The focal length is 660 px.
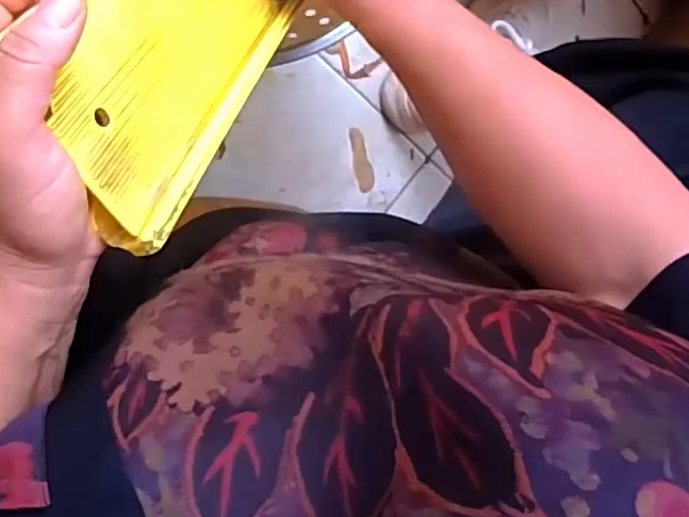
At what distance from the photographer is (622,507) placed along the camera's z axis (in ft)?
0.467

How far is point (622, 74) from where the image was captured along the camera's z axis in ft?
1.418

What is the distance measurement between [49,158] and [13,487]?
114 mm

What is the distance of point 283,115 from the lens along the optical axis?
74.3 centimetres

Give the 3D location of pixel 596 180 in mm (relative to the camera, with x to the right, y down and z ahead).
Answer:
(114, -32, 280)

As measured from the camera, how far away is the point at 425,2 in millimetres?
314

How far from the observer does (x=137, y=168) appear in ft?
0.811

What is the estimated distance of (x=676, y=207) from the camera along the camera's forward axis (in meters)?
0.278

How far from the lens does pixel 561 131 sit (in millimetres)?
291

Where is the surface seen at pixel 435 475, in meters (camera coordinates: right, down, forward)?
(0.025, 0.061, 0.175)

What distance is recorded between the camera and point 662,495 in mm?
144

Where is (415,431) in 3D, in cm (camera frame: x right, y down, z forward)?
(2.1, 5.1, 18.7)

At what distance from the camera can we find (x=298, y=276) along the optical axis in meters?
0.237
